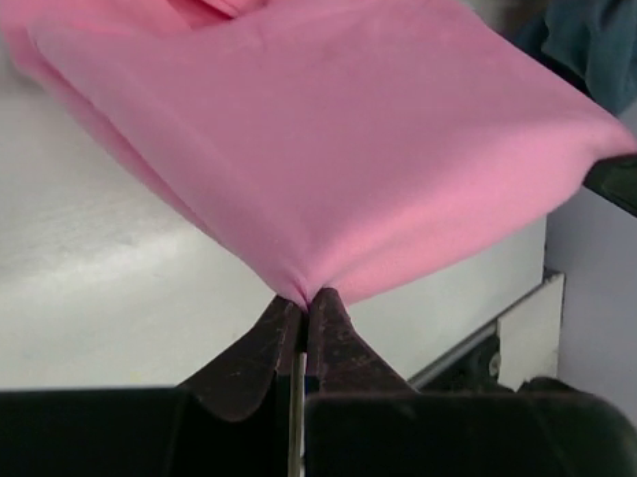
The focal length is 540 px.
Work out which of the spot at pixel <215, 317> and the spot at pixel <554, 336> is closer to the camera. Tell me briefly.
The nearer one is the spot at pixel <215, 317>.
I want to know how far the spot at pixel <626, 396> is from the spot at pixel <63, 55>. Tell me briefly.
Just about 0.841 m.
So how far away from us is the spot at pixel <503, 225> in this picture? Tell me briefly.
It's roughly 0.224 m from the lens.
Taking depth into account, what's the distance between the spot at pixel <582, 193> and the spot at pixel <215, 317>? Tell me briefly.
Just about 0.587 m.
